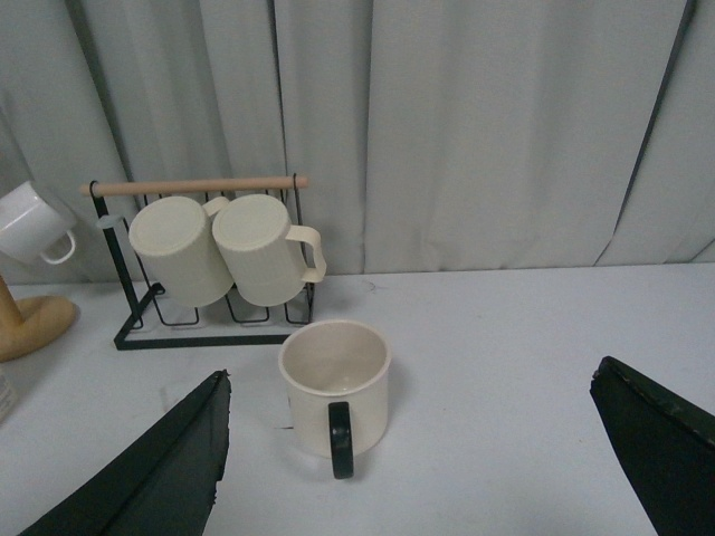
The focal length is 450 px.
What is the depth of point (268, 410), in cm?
43.4
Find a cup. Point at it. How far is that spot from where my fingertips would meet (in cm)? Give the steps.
Where the fingertips would meet: pixel (392, 373), depth ≈ 10.0 cm
Cup: pixel (333, 360), depth ≈ 43.3 cm
Forward = object depth - fingertip depth = 43.3 - 10.0 = 33.3 cm
Right of the fingertips ≈ -3.2 cm
Down from the fingertips ≈ 6.2 cm
Total distance = √(forward² + right² + down²) = √(33.3² + (-3.2)² + 6.2²) = 34.0 cm
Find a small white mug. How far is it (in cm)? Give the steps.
Location: (36, 218)
Opposite edges: (37, 185), (37, 255)
Span in the image = 255 - 185 = 70 px
True span ≈ 7.8 cm
Depth = focal length · true span / span in the image = 450 · 7.8 / 70 = 50.1 cm
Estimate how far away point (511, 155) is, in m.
0.539
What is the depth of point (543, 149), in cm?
53.4
